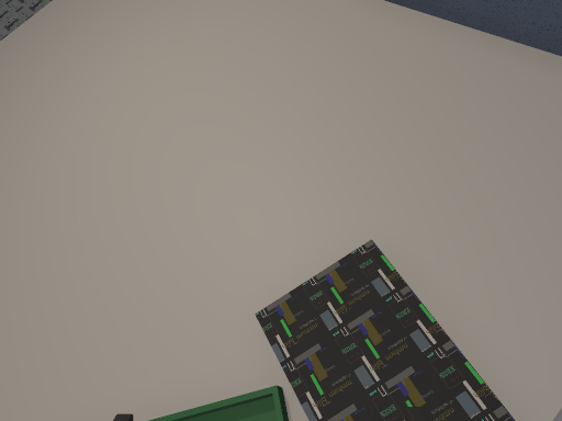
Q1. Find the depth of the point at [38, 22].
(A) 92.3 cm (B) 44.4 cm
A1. A

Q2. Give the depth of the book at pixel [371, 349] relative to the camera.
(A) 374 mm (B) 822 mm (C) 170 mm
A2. A

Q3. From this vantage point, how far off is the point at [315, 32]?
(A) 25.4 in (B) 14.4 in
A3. A

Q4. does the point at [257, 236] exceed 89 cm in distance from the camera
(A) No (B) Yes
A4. A

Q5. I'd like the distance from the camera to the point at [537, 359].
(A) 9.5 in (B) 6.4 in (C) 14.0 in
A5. C

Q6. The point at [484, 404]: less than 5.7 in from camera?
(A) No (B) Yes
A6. A

